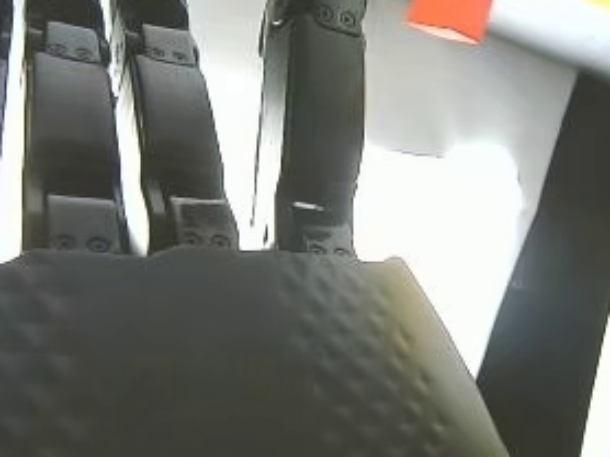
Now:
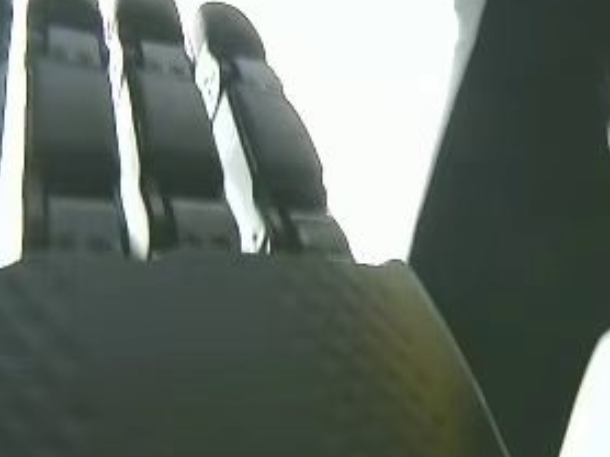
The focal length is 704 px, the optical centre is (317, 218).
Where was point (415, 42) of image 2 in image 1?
[476, 216]
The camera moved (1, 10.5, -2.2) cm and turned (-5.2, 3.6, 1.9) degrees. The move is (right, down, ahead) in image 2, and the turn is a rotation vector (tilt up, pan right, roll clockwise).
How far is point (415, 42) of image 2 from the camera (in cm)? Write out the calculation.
In image 1: (476, 216)
Lens distortion: small
Without the rotation = (476, 216) rotated by (5.2, -3.6, -1.9) degrees = (430, 148)
Disparity in y = 148 − 42 = 106 px
Pixels from centre = 148 − 218 = -70 px
Depth = (focal length × move down − pixels from centre × move ahead) ÷ disparity = (704 × 10.5 − (-70) × (-2.2)) ÷ 106 = (7392 − 154) ÷ 106 = 7238 ÷ 106 = 68.3 cm
